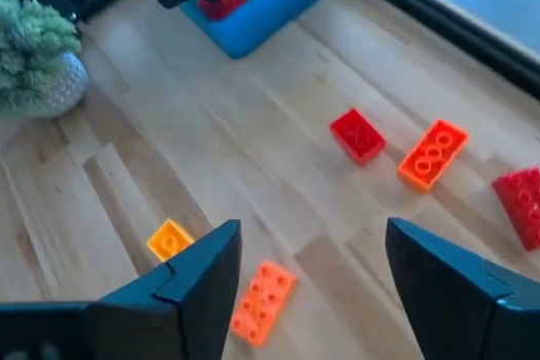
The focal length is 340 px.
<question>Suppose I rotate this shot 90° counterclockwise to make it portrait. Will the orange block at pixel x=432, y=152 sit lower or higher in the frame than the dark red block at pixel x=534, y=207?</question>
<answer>lower</answer>
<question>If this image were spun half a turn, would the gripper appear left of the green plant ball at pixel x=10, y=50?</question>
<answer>yes</answer>
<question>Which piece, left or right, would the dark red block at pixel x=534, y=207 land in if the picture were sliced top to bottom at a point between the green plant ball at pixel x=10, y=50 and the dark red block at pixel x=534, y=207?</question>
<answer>right</answer>
